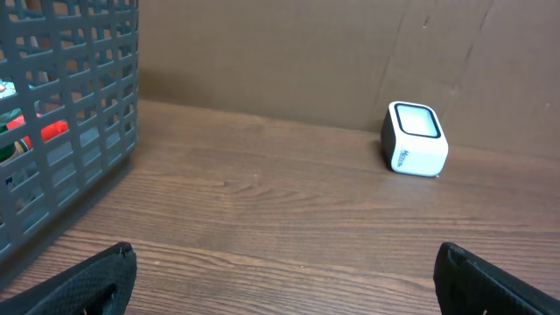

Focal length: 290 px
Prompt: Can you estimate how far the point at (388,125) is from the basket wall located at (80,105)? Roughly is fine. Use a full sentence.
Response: The actual distance between the basket wall located at (80,105) and the point at (388,125) is close to 47 centimeters.

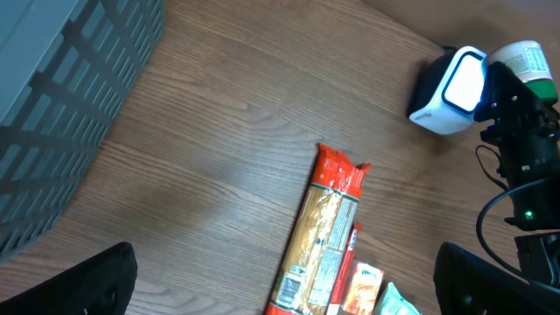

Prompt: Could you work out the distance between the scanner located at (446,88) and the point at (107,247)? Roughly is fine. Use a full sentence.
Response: distance from the scanner located at (446,88) to the point at (107,247) is roughly 54 centimeters

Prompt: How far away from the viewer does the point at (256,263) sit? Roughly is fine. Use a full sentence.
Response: The image puts the point at (256,263) at a depth of 42 centimeters.

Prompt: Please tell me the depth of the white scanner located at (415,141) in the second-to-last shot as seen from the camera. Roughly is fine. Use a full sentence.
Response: The distance between the lens and the white scanner located at (415,141) in the second-to-last shot is 47 centimeters.

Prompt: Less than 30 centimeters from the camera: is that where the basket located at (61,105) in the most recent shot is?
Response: Yes

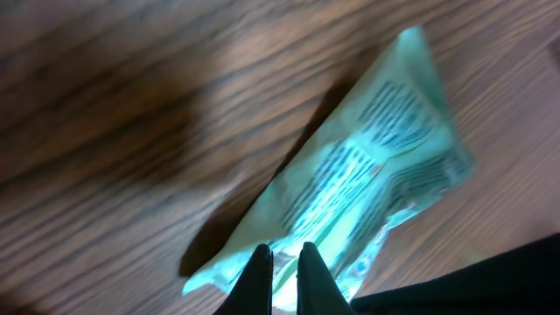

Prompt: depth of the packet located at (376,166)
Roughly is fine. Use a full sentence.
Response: Along the camera's viewing axis, the packet located at (376,166) is 11 centimeters out.

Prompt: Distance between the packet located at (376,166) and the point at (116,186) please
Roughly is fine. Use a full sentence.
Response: The packet located at (376,166) and the point at (116,186) are 9 centimeters apart.

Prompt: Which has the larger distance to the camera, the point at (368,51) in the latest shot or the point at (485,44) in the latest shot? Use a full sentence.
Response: Checking the point at (368,51) in the latest shot against the point at (485,44) in the latest shot, the farther from the camera turns out to be the point at (485,44) in the latest shot.

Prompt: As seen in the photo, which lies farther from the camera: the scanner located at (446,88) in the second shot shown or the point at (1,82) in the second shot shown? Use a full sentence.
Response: Checking the scanner located at (446,88) in the second shot shown against the point at (1,82) in the second shot shown, the farther from the camera turns out to be the scanner located at (446,88) in the second shot shown.

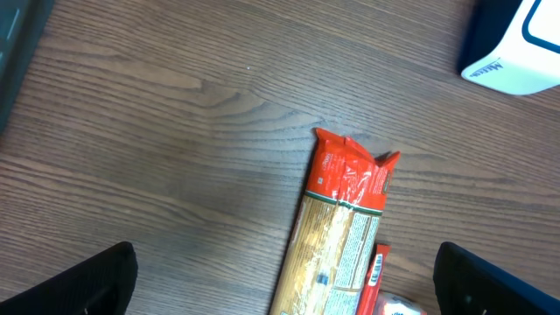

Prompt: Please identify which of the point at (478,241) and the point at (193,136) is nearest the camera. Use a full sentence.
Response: Depth-wise, of the point at (478,241) and the point at (193,136), the nearer is the point at (193,136).

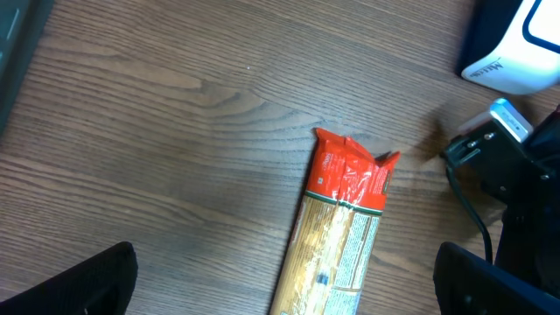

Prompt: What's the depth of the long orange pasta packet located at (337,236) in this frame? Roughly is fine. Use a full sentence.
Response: The camera sees the long orange pasta packet located at (337,236) at a depth of 27 centimeters.

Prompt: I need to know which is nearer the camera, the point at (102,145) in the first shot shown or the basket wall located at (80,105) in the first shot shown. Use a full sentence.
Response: In the comparison between the point at (102,145) in the first shot shown and the basket wall located at (80,105) in the first shot shown, the closer to the camera is the basket wall located at (80,105) in the first shot shown.

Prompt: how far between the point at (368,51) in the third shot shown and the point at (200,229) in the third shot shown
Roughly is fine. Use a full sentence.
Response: From the point at (368,51) in the third shot shown to the point at (200,229) in the third shot shown it is 10 centimeters.

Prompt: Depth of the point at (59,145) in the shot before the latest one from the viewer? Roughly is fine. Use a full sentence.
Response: The z-distance from the camera to the point at (59,145) in the shot before the latest one is 27 centimeters.

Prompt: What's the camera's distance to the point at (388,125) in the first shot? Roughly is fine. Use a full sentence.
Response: The camera depth at the point at (388,125) in the first shot is 52 centimeters.

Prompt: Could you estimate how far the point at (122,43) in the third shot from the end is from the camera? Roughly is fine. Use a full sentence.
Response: Relative to the camera, the point at (122,43) in the third shot from the end sits at a depth of 8 centimeters.

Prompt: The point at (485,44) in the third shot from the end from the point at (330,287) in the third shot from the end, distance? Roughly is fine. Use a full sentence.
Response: As the crow flies, the point at (485,44) in the third shot from the end to the point at (330,287) in the third shot from the end is 16 centimeters.

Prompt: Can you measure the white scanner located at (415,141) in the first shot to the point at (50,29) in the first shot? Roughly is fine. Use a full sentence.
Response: The estimated distance from the point at (50,29) in the first shot to the white scanner located at (415,141) in the first shot is 48 centimeters.

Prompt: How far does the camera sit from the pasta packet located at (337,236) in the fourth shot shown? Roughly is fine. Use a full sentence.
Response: From where the picture was taken, the pasta packet located at (337,236) in the fourth shot shown is about 27 centimeters away.

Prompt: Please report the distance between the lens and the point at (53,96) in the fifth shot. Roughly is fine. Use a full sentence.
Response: From the lens, the point at (53,96) in the fifth shot is about 27 centimeters away.

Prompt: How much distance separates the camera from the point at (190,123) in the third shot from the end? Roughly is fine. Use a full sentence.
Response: The camera is separated from the point at (190,123) in the third shot from the end by 10 centimeters.

